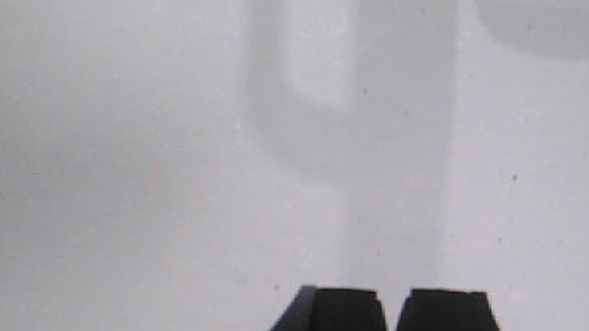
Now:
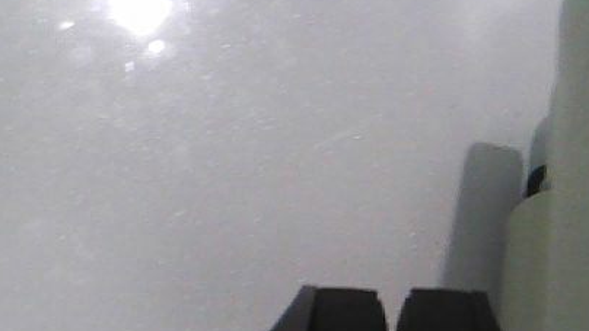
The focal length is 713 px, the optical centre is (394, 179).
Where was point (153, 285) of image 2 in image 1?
out of view
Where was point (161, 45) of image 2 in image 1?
out of view
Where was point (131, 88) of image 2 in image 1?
out of view
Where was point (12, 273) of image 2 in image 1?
out of view
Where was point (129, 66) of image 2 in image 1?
out of view
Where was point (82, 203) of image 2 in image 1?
out of view
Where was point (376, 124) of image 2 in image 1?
out of view
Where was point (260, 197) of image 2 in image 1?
out of view
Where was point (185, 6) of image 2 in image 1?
out of view
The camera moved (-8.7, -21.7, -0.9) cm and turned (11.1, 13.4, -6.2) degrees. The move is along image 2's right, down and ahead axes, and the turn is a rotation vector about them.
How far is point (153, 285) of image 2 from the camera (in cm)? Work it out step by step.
In image 1: out of view, so can't triangulate
Depth by eye ~ 29.2 cm
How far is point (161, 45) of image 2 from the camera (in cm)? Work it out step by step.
In image 1: out of view, so can't triangulate
Depth by eye ~ 31.7 cm
